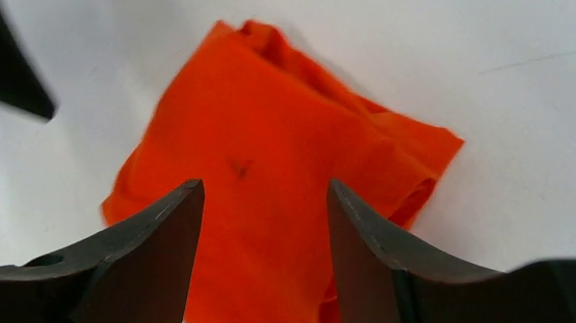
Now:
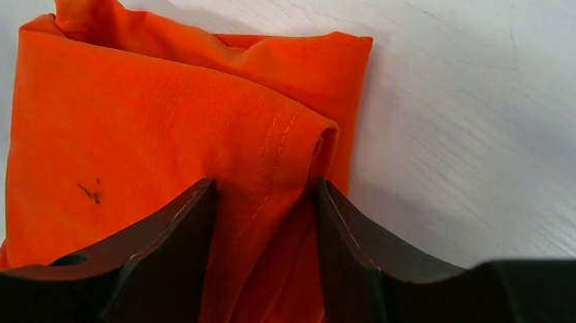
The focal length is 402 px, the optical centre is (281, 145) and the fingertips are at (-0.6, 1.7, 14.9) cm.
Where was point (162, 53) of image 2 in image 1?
[313, 90]
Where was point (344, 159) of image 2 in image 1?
[420, 206]
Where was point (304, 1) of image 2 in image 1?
[420, 97]
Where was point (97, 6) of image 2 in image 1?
[273, 35]
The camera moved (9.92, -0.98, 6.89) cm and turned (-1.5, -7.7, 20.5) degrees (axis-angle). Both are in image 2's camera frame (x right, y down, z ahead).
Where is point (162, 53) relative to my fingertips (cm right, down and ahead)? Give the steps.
In image 1: (313, 90)
Lens distortion: small
Corrected for the turn = (313, 90) rotated by (1.5, 7.7, -20.5) degrees = (344, 61)
Shift in x = 344 - 162 = 182 px
Pixels from centre = 344 - 281 = 63 px
Depth = (focal length · move right - pixels from centre · move ahead) / shift = (402 · 9.92 - 63 · 6.89) / 182 = (3987.84 - 434.07) / 182 = 3553.77 / 182 = 19.5 cm
Right of the camera = (x - centre x) · depth / focal length = (162 - 281) · 19.5 / 402 = -5.8 cm
Down from the camera = (y - centre y) · depth / focal length = (53 - 145) · 19.5 / 402 = -4.5 cm
From the fingertips = (right, down, depth) - fingertips = (-5.8, -4.5, 19.5) - (-0.6, 1.7, 14.9) = (-5.2, -6.2, 4.6) cm
Between the fingers? no
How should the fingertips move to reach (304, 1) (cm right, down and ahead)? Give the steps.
In image 1: (420, 97)
Lens distortion: small
Corrected for the turn = (420, 97) rotated by (1.5, 7.7, -20.5) degrees = (454, 25)
Shift in x = 454 - 304 = 150 px
Pixels from centre = 454 - 281 = 173 px
Depth = (focal length · move right - pixels from centre · move ahead) / shift = (402 · 9.92 - 173 · 6.89) / 150 = (3987.84 - 1191.97) / 150 = 2795.87 / 150 = 18.6 cm
Right of the camera = (x - centre x) · depth / focal length = (304 - 281) · 18.6 / 402 = 1.1 cm
Down from the camera = (y - centre y) · depth / focal length = (1 - 145) · 18.6 / 402 = -6.7 cm
From the fingertips = (right, down, depth) - fingertips = (1.1, -6.7, 18.6) - (-0.6, 1.7, 14.9) = (1.7, -8.4, 3.7) cm
Between the fingers? no
